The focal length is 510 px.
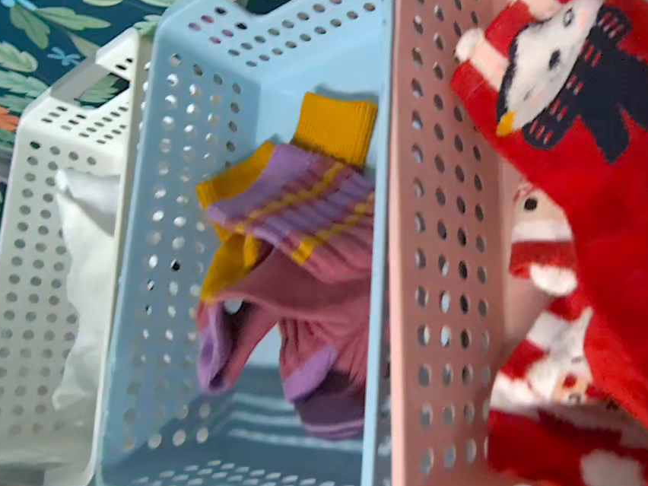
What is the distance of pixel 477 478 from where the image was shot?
0.664ft

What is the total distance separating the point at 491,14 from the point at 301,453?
27.2 centimetres

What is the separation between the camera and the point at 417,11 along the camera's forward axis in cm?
23.8

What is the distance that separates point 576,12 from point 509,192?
0.09m

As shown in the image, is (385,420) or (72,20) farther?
(72,20)

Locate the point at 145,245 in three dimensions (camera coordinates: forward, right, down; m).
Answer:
(0.362, -0.110, 0.001)

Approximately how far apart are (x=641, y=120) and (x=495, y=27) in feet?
0.28

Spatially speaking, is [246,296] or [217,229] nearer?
[246,296]

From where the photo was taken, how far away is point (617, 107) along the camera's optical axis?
0.576 ft

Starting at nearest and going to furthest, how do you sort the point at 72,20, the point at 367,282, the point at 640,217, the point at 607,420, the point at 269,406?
the point at 640,217
the point at 607,420
the point at 367,282
the point at 269,406
the point at 72,20

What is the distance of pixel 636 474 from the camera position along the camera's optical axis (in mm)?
164

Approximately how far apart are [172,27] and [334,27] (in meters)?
0.11

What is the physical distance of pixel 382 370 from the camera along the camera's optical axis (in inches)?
7.88

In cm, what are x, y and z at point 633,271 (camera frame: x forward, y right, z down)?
(16.4, 11.0, 0.9)

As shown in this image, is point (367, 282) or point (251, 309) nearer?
point (367, 282)

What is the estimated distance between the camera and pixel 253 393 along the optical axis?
14.62 inches

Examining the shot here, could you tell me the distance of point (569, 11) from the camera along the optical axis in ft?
0.65

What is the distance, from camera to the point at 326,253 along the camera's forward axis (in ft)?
0.85

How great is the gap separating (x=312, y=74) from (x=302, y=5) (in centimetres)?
5.6

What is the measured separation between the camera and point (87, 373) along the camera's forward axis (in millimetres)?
473

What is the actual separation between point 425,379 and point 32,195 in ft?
1.49

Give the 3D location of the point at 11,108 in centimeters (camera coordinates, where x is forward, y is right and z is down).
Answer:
(69.0, -35.6, -14.8)

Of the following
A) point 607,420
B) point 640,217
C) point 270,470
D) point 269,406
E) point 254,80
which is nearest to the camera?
point 640,217
